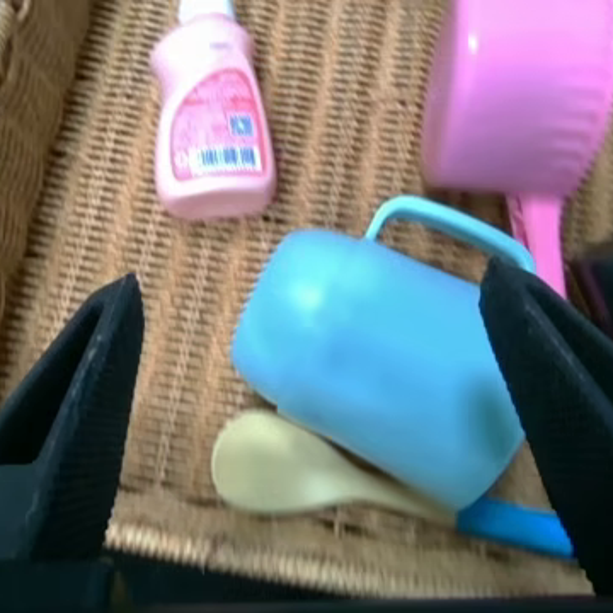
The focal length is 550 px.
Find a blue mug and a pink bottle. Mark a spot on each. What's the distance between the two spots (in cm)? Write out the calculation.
Blue mug: at (389, 375), depth: about 18.5 cm
Pink bottle: at (210, 111), depth: about 24.7 cm
Difference across the image: about 12.9 cm
Depth difference = 24.7 - 18.5 = 6.2 cm
Straight-line distance = sqrt(difference across the image^2 + depth difference^2) = sqrt(12.9^2 + 6.2^2) = 14.3 cm
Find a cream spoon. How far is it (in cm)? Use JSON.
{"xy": [303, 477], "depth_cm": 22.6}
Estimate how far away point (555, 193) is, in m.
0.221
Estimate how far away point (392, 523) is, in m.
0.229
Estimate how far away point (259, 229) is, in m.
0.269
